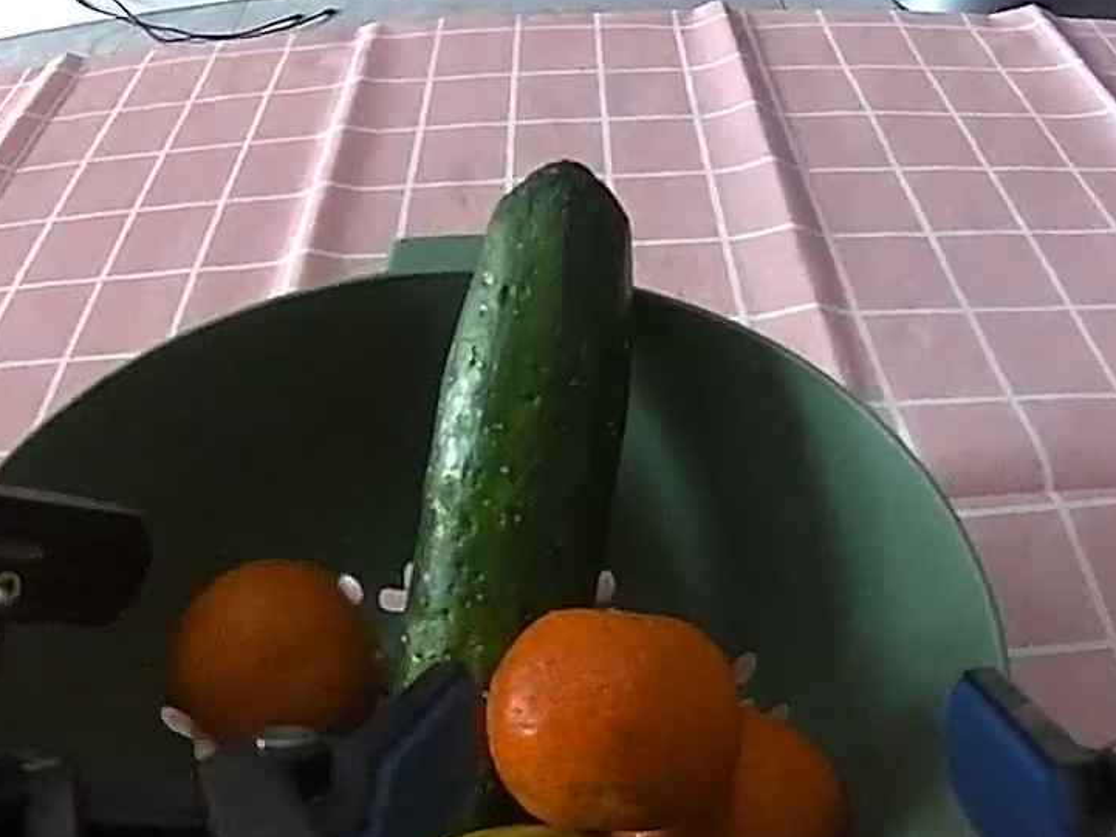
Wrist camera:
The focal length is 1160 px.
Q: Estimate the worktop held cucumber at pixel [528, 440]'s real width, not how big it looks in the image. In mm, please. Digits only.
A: 36
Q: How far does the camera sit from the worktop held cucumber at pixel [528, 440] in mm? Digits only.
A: 209
